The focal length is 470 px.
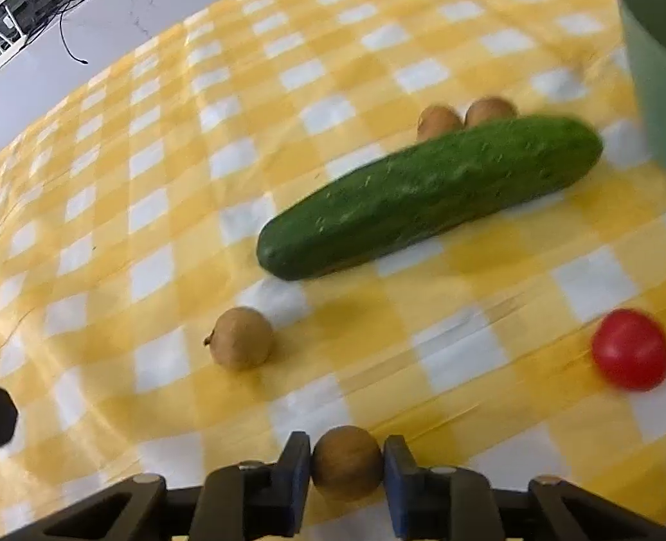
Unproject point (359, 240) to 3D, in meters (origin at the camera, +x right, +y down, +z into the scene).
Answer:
(0.010, -0.012, 0.192)

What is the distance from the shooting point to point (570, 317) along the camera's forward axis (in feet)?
0.54

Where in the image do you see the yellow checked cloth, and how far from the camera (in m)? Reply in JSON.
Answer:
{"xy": [163, 209], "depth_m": 0.278}

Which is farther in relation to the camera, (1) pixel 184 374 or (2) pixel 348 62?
(2) pixel 348 62

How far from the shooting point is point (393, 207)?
0.605ft

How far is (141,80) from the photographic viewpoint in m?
0.40

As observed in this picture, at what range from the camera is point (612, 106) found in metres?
0.21

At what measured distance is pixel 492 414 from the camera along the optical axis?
15.7cm

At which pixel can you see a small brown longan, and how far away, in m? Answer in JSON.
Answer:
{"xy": [346, 463], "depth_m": 0.122}

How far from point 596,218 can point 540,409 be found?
8.9cm

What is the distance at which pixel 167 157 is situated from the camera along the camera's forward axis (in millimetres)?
308

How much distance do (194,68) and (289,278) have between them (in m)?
0.26

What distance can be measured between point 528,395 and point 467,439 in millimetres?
27

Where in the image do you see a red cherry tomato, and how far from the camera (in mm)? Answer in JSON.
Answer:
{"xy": [630, 349], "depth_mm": 134}

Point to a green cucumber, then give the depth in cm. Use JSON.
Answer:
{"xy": [430, 196], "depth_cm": 18.3}

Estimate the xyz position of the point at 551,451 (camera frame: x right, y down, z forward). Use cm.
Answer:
(7.4, 5.9, 14.3)

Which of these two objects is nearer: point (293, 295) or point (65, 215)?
point (293, 295)

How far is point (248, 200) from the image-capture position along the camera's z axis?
254mm

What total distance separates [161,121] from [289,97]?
4.33 inches

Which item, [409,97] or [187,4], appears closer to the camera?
[409,97]

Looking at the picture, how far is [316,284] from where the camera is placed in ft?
0.69
